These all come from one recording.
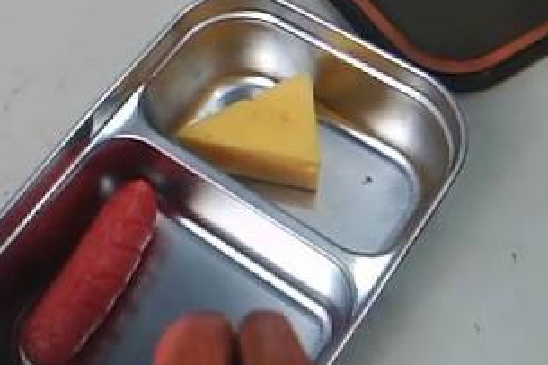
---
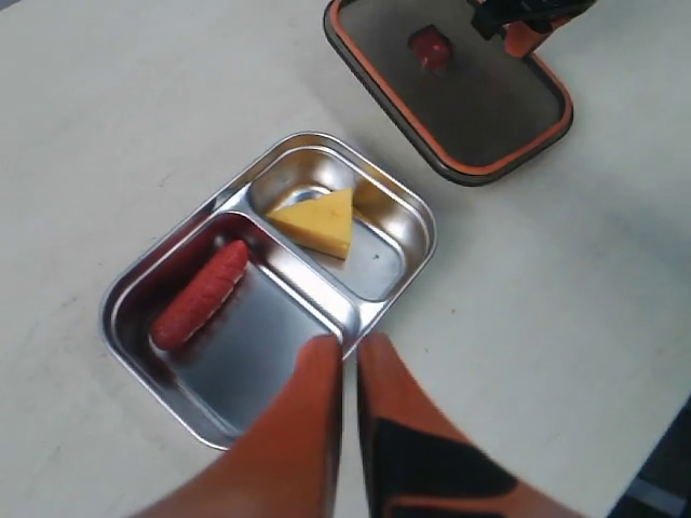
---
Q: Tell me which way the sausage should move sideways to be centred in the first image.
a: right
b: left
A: a
